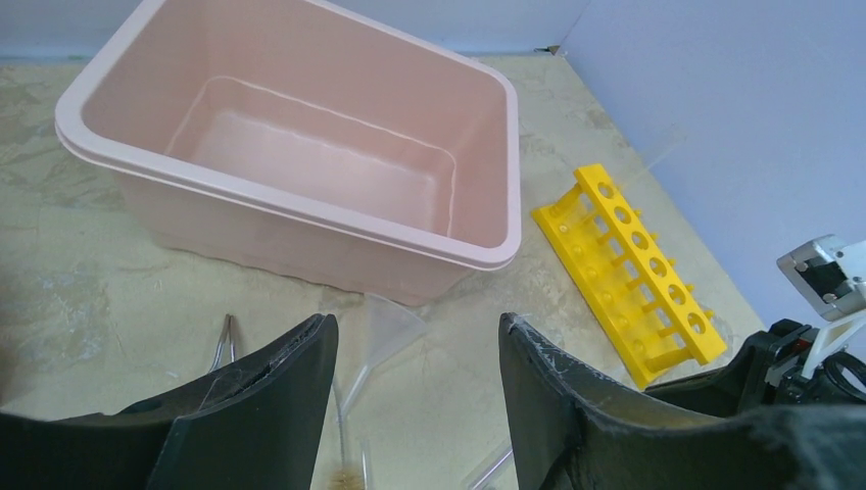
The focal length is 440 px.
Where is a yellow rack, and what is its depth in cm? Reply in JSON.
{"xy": [612, 270], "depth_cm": 52.6}
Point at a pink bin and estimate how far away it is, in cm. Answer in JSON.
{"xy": [301, 137], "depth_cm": 45.9}
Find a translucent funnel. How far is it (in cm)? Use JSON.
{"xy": [395, 327], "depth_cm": 40.3}
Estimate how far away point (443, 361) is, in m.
0.40
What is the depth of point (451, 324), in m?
0.43
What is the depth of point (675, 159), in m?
0.67
